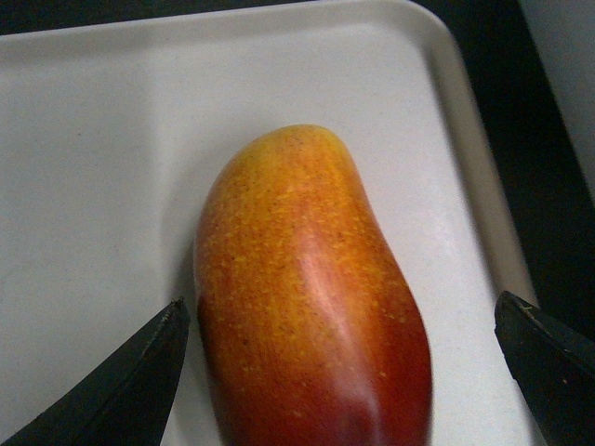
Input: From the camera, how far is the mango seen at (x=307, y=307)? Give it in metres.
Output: Looks like 0.085 m.
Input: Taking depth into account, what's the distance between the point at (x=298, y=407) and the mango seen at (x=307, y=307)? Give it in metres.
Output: roughly 0.021 m
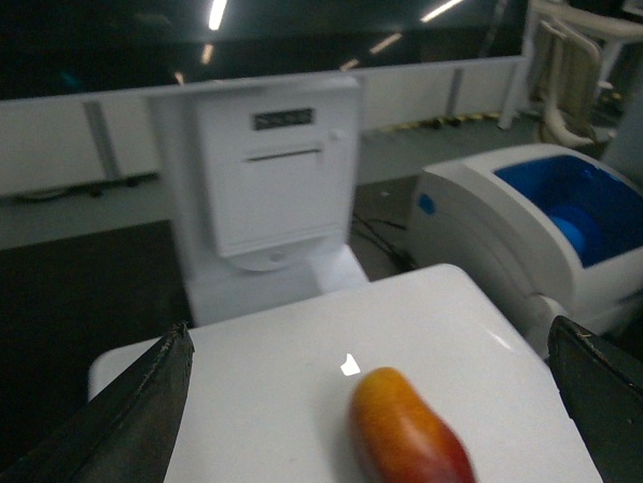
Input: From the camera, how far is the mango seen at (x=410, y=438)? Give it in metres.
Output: Looks like 0.250 m.
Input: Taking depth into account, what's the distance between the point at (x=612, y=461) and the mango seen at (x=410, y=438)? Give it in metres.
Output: roughly 0.187 m
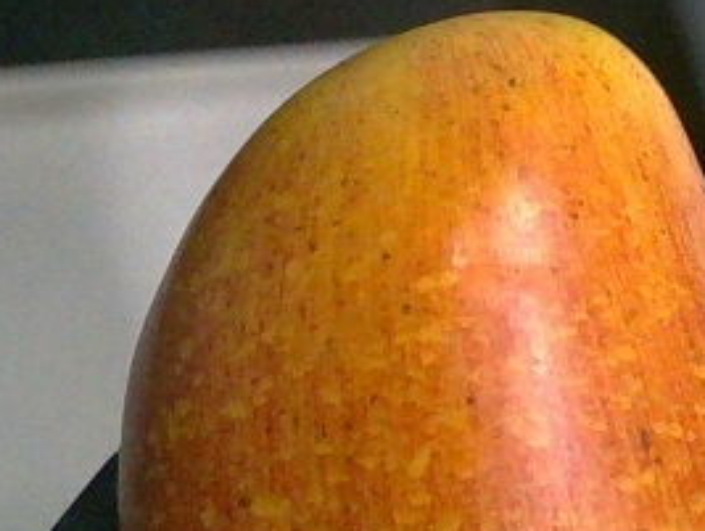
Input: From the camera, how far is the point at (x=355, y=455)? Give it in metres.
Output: Looks like 0.067 m.
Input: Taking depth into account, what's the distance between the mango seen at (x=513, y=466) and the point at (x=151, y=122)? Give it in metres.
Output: roughly 0.221 m
